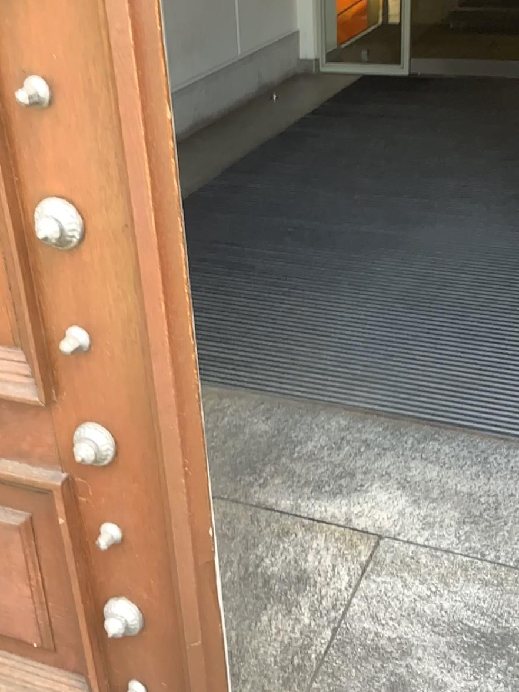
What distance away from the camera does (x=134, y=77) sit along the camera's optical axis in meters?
0.93

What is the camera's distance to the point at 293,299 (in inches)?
134

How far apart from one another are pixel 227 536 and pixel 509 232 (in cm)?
218

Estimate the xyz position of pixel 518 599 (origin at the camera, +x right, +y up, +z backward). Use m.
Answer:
(0.55, -0.53, -2.00)

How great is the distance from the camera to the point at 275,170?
4.68 metres

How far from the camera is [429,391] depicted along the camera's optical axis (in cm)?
278

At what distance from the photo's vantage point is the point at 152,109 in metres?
0.95

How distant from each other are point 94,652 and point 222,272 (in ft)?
7.63

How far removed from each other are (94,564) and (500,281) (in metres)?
2.44

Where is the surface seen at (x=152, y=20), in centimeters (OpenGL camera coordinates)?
(-11, 32, -91)

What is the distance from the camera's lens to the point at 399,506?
7.56ft

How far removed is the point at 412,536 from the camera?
2201 millimetres

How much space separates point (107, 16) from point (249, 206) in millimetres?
3378

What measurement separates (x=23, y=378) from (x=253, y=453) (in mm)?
1332

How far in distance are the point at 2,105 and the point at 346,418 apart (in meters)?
1.77

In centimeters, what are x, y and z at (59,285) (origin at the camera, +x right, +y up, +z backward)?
(-24, 7, -115)

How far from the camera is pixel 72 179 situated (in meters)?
1.06

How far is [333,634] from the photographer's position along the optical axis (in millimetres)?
1942
